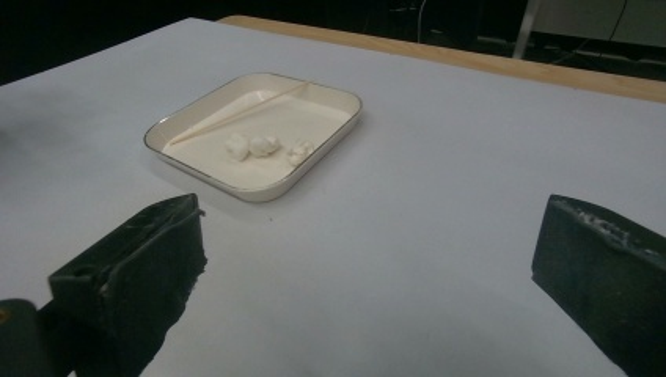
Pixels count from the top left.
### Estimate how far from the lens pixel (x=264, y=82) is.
363 millimetres

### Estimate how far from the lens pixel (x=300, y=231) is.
222 millimetres

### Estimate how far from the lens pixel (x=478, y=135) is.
284 millimetres

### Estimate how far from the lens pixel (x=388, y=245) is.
209 millimetres

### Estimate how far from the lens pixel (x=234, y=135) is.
284 millimetres

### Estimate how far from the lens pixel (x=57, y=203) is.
260 millimetres

